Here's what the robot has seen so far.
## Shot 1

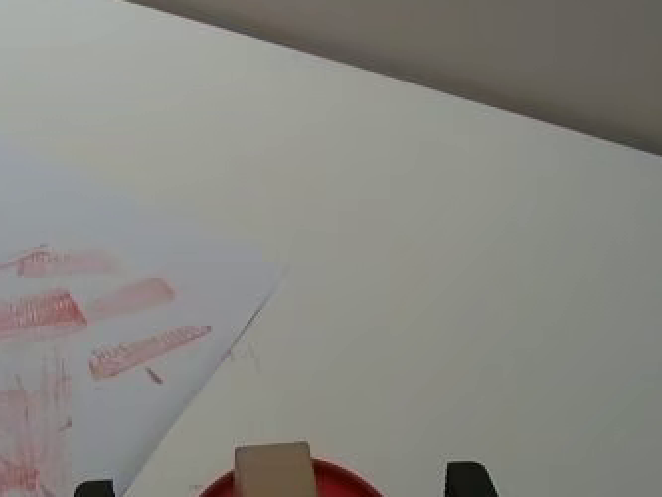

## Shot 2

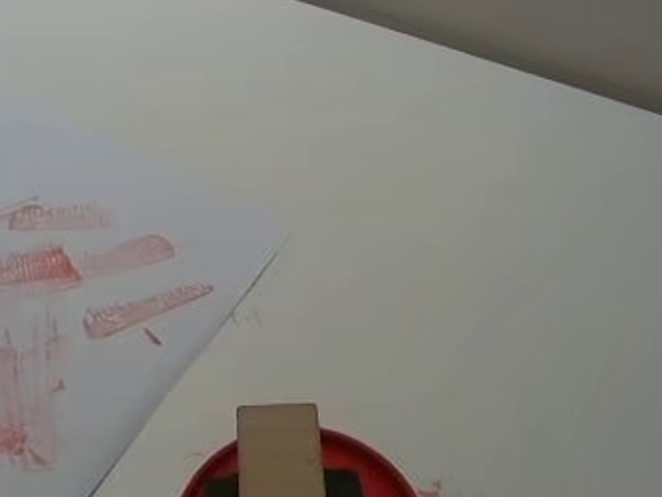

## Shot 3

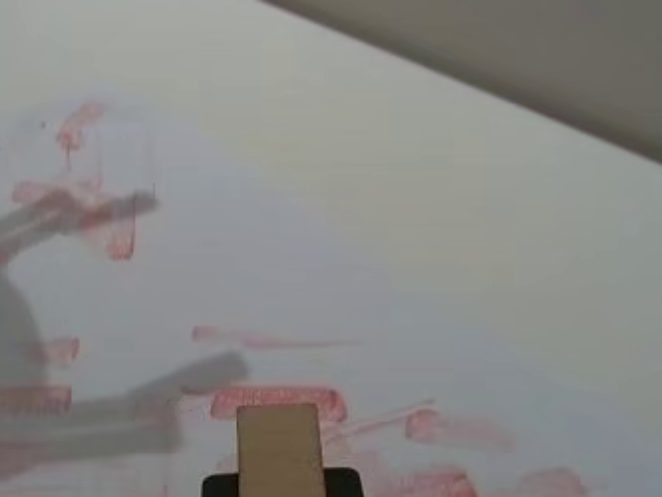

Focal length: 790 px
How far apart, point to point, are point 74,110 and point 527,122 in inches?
The direct distance between point 74,110 and point 527,122 works out to 7.8 inches.
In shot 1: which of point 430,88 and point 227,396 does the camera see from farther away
Ranking point 430,88 and point 227,396 by depth, the farther comes out as point 430,88.
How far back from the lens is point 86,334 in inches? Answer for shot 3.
The estimated depth of point 86,334 from the camera is 9.9 inches.
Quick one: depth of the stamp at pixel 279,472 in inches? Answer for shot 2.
The depth of the stamp at pixel 279,472 is 6.0 inches.
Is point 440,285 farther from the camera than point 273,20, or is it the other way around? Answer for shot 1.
Of point 440,285 and point 273,20, the camera is farther from point 273,20.
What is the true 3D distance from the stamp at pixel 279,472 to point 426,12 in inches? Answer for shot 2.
From the stamp at pixel 279,472 to point 426,12 it is 10.3 inches.
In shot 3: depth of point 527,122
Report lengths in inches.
From where the picture was taken, point 527,122 is about 14.1 inches away.
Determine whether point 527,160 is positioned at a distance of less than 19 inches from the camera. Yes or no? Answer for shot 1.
yes
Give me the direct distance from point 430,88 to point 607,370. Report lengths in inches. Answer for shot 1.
The segment joining point 430,88 and point 607,370 has a length of 6.4 inches.
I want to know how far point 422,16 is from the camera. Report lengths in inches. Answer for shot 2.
Seen from the camera, point 422,16 lies at a depth of 14.3 inches.
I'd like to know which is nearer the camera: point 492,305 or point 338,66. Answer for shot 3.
In the comparison between point 492,305 and point 338,66, the closer to the camera is point 492,305.
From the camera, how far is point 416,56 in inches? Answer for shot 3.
The camera is separated from point 416,56 by 15.4 inches.
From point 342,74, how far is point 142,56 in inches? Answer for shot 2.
A string stretched from point 342,74 to point 142,56 would measure 3.3 inches.
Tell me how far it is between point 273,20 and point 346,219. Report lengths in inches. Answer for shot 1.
As the crow flies, point 273,20 to point 346,219 is 5.1 inches.
